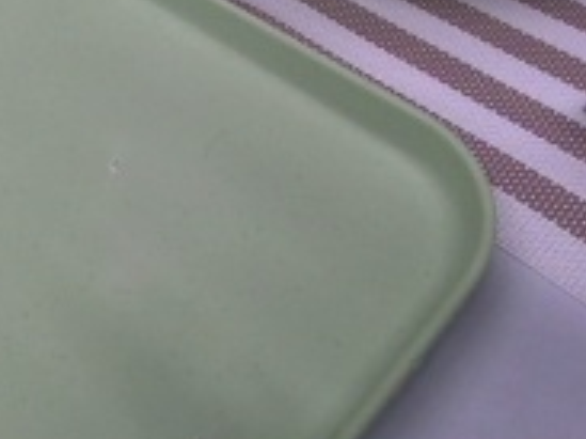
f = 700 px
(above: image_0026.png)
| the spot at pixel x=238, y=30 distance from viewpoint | 20.5 cm. |
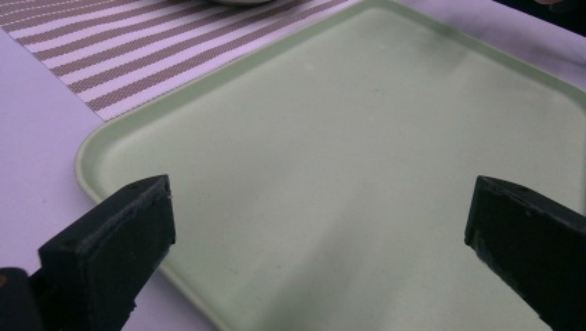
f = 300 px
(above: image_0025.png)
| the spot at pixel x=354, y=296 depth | 14.4 cm. |
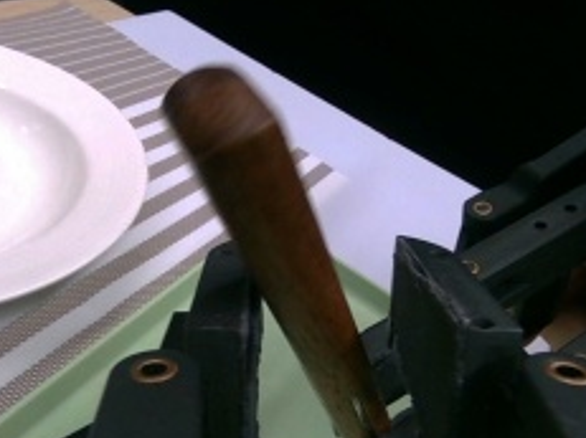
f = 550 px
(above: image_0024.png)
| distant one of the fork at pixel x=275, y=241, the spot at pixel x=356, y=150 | The spot at pixel x=356, y=150. |
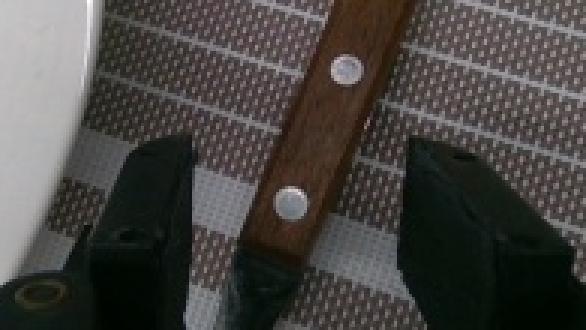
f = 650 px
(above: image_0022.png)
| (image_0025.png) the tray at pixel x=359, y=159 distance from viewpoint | 20.1 cm. |
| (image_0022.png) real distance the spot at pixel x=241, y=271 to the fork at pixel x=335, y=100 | 3.6 cm. |
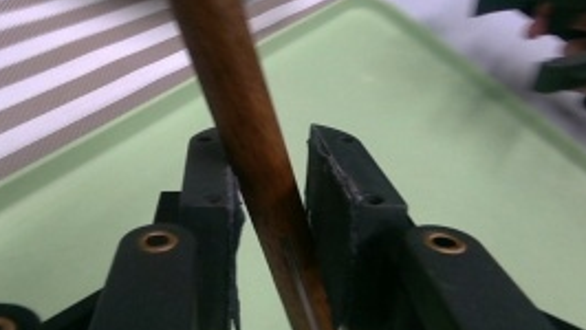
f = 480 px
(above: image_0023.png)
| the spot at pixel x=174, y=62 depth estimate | 26.7 cm. |
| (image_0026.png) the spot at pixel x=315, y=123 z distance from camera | 19.7 cm. |
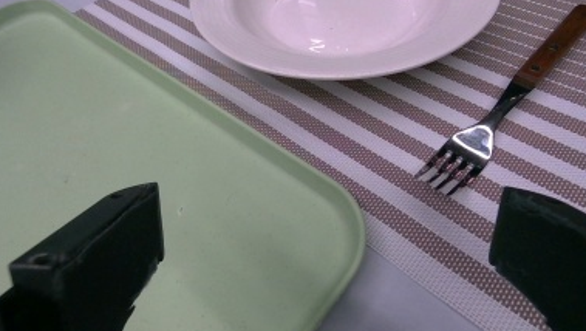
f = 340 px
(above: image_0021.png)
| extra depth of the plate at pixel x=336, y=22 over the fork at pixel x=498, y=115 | 5.9 cm. |
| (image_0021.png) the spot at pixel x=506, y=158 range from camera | 18.3 cm. |
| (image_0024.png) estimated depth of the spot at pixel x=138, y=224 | 30.2 cm. |
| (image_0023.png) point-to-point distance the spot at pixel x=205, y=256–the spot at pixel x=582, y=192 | 36.6 cm. |
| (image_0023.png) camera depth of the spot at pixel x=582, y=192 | 37.1 cm. |
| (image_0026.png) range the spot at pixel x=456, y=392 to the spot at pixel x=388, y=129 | 6.8 cm. |
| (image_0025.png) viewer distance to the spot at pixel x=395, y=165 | 20.4 cm. |
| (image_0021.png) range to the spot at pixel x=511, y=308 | 14.2 cm. |
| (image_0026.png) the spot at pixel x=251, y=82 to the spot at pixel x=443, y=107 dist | 5.6 cm. |
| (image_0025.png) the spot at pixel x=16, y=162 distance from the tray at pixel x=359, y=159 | 19.9 cm. |
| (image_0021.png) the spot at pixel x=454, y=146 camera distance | 18.8 cm. |
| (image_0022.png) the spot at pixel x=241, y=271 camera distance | 12.2 cm. |
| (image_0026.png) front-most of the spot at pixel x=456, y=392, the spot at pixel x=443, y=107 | The spot at pixel x=456, y=392. |
